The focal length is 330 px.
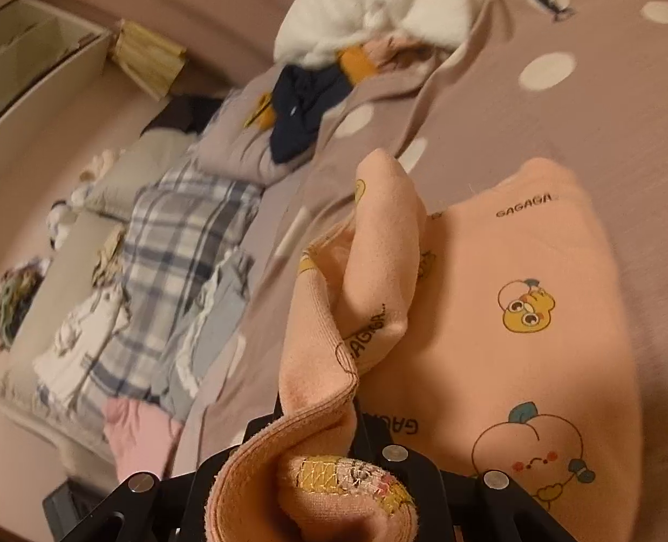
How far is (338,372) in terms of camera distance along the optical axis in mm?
88

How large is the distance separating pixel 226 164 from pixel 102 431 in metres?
0.682

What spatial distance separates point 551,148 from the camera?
195 mm

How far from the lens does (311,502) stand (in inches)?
2.20

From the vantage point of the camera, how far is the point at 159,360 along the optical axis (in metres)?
0.547

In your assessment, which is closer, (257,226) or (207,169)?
(257,226)

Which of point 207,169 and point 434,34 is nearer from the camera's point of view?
point 434,34

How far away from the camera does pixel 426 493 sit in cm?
5.9

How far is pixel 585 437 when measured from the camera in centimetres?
7.4

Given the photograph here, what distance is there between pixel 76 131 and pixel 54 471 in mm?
1330

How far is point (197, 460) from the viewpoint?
1.131ft

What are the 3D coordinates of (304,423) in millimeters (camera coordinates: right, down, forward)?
(-7, 35, 71)

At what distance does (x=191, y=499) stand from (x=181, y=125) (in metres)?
1.286

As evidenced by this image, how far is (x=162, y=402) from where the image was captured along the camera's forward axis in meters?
0.503

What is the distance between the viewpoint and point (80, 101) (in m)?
1.062

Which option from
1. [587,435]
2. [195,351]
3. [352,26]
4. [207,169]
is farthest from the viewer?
[207,169]

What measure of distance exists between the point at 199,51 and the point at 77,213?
88.1 centimetres

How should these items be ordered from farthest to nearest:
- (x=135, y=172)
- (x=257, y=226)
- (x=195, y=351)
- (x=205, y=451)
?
(x=135, y=172)
(x=257, y=226)
(x=195, y=351)
(x=205, y=451)

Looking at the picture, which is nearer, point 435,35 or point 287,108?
point 435,35

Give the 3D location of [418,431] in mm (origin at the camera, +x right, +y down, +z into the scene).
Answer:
(31, 56, 105)

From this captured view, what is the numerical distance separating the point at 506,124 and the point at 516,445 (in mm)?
266

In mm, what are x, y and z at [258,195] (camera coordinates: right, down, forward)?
(-186, -193, 809)

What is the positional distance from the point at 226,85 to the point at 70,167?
78.8 centimetres
